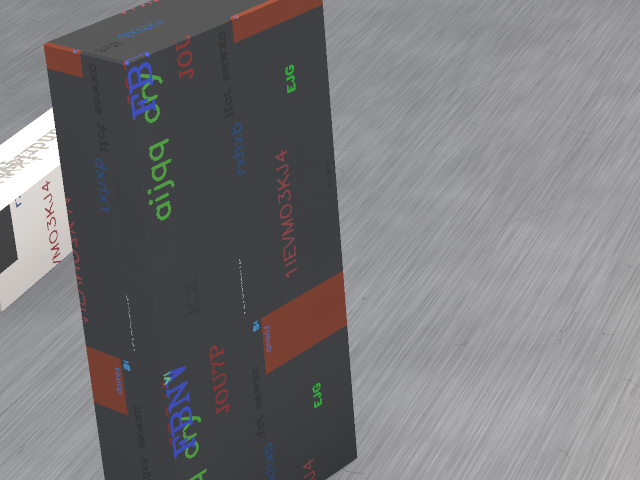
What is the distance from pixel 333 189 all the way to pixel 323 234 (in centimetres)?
1.5

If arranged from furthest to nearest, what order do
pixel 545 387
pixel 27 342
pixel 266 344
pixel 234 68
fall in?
pixel 27 342, pixel 545 387, pixel 266 344, pixel 234 68

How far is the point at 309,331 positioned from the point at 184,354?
0.195 ft

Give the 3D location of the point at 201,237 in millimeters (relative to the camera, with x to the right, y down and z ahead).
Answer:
(-36, -1, 593)

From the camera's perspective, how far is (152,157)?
1.865 feet

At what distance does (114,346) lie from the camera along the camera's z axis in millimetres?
605

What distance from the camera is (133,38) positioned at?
22.44 inches

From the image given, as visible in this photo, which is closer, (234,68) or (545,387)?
(234,68)

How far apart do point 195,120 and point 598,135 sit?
1.295 ft

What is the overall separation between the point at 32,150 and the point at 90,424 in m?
0.178

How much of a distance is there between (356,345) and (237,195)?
0.172 m

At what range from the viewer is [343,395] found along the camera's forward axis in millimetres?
667

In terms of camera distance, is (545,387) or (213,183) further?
(545,387)

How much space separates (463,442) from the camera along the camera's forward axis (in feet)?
2.256

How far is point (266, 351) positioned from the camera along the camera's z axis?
630mm

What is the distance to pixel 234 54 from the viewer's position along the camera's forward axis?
585mm

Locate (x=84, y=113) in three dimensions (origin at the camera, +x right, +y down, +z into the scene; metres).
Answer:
(-0.069, -0.037, 0.572)

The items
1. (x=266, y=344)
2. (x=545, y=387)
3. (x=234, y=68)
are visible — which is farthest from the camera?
(x=545, y=387)

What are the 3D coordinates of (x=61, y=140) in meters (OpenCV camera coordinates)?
(-0.078, -0.030, 0.584)

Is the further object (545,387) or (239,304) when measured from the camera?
(545,387)

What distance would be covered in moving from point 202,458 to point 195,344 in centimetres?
4.0

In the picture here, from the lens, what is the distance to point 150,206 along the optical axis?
57.3 cm

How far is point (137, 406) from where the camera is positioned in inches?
23.98
